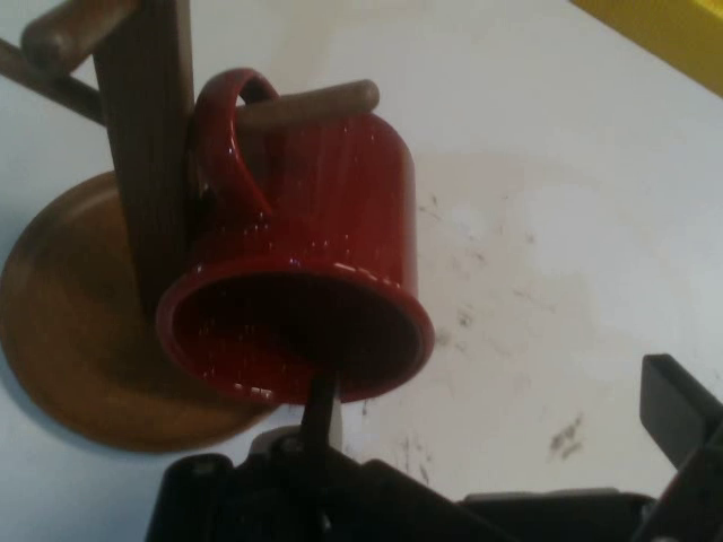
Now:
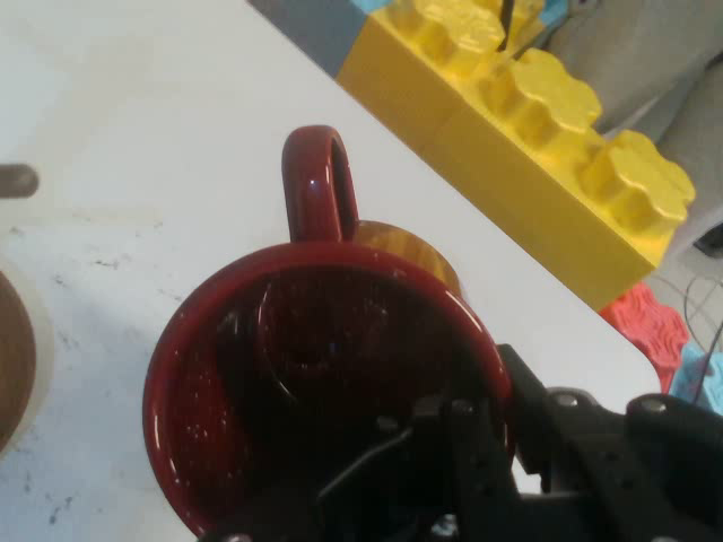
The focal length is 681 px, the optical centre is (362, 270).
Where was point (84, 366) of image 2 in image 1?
hidden
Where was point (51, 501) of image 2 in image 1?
hidden
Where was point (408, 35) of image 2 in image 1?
out of view
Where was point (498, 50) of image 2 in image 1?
out of view
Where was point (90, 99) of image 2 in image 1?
[303, 29]
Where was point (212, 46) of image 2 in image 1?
out of view
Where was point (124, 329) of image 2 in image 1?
hidden
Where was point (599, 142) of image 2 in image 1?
out of view
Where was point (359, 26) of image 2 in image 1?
out of view
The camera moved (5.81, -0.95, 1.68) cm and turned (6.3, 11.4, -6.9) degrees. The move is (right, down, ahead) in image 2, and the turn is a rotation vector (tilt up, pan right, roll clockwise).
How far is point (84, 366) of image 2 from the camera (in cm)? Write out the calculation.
Match in image 1: hidden, so can't triangulate
Estimated depth: about 33.8 cm
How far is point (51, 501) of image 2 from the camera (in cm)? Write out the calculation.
Match in image 1: hidden, so can't triangulate
Estimated depth: about 29.9 cm
